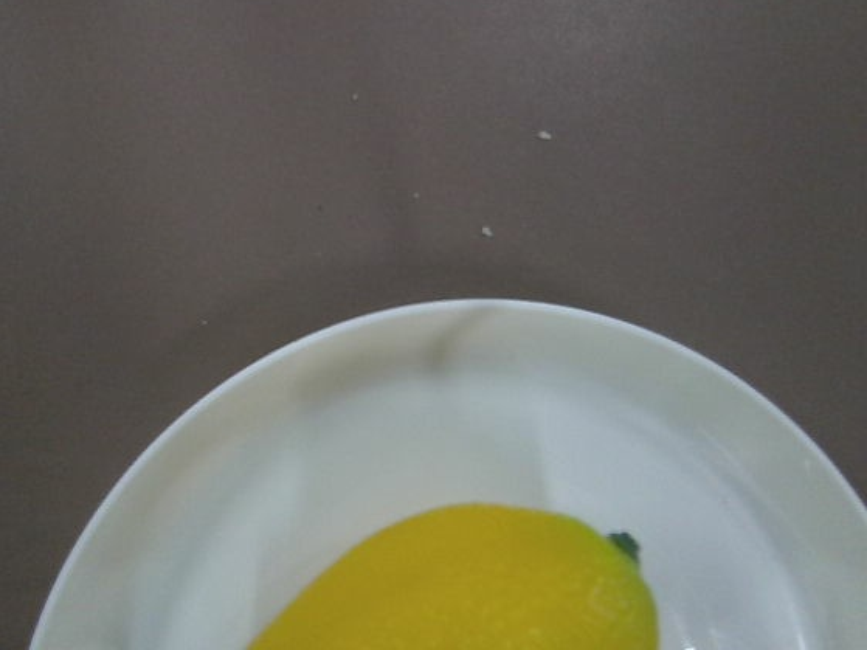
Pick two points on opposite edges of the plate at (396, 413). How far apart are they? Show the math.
Actual size ≈ 14.8 cm
Opposite edges: (126, 474), (838, 474)
Size in the image = 838 − 126 = 712 px
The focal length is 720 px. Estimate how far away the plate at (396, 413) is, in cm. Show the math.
Depth = focal length × actual size ÷ size in the image = 720 × 14.8 ÷ 712 = 15.0 cm
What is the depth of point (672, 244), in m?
0.174
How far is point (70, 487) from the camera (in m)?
0.162
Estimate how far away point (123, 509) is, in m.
0.144
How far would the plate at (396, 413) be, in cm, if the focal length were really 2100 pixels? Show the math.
Depth = focal length × actual size ÷ size in the image = 2100 × 14.8 ÷ 712 = 43.7 cm
